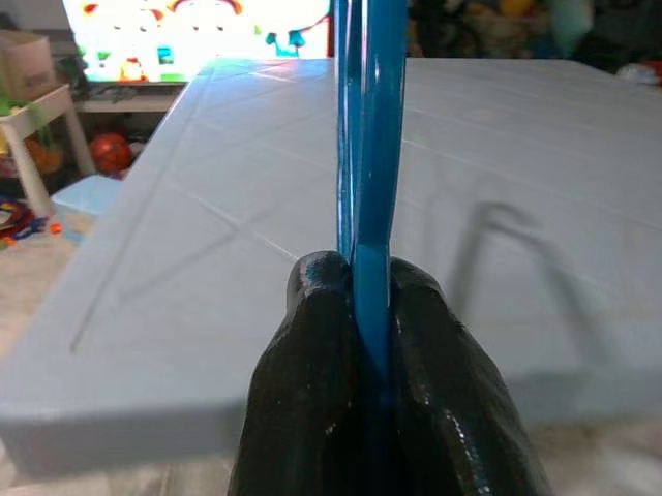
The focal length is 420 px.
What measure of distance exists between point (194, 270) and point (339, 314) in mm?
189

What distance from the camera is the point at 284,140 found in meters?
0.43

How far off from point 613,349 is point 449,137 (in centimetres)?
28.9

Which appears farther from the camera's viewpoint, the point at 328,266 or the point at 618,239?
the point at 618,239

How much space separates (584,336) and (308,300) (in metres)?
0.19

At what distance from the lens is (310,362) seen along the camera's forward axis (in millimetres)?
63

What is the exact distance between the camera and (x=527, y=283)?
0.24 m

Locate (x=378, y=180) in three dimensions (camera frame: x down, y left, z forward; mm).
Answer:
(-12, -7, 75)

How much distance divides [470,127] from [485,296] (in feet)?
0.98

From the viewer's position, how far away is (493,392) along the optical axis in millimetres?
60

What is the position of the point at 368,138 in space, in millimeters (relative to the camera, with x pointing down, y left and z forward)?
(-19, -6, 73)

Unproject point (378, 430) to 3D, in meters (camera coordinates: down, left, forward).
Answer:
(0.029, -0.007, 0.067)

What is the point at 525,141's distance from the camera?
0.44 m

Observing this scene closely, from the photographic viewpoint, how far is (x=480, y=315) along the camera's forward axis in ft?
0.70

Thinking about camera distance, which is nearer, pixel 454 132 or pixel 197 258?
pixel 197 258

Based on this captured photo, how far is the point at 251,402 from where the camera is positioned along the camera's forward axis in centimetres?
6.2

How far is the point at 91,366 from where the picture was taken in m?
0.18

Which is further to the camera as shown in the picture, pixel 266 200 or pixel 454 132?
pixel 454 132

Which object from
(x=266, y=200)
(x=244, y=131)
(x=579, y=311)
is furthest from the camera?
(x=244, y=131)

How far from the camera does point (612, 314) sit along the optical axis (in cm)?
22.2

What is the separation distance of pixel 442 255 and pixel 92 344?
19.0 cm

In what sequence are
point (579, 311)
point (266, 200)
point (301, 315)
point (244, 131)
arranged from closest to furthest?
point (301, 315)
point (579, 311)
point (266, 200)
point (244, 131)

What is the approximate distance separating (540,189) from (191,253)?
0.27 m
